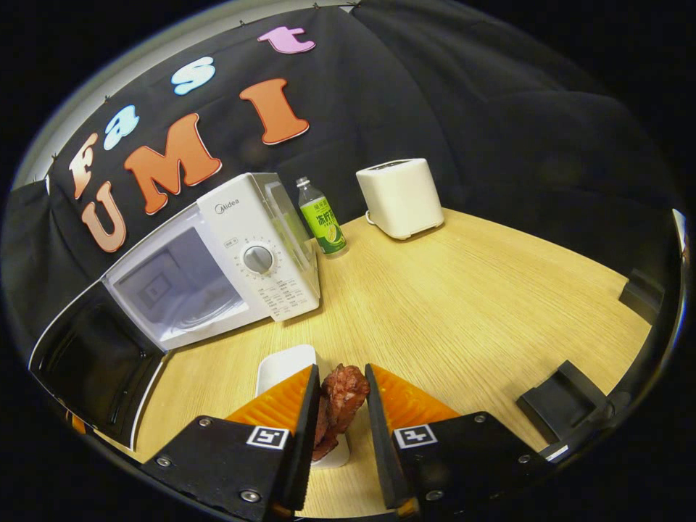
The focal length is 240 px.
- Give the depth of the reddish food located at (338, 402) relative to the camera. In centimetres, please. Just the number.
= 10.5
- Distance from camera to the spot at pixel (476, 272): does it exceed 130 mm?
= Yes.
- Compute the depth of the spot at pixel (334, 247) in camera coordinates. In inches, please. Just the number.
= 20.1
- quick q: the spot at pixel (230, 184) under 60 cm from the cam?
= Yes.
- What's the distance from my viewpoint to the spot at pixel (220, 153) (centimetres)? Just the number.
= 58.9
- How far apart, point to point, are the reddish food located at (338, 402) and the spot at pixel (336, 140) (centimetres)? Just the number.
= 76.9
